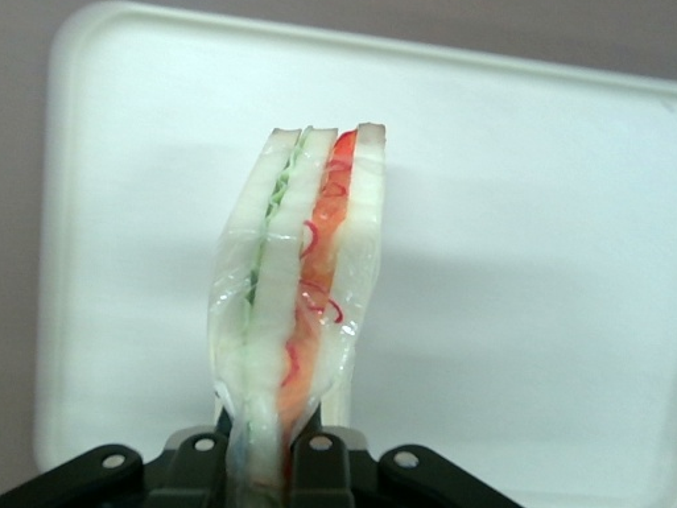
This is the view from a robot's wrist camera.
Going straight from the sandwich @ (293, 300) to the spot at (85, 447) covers 0.224 meters.
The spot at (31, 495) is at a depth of 0.097 meters.
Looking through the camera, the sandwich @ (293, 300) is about 0.130 meters away.
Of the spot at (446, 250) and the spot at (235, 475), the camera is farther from the spot at (446, 250).
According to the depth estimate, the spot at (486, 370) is 0.303 meters from the camera.
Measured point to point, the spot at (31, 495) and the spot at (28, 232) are 0.204 meters apart.
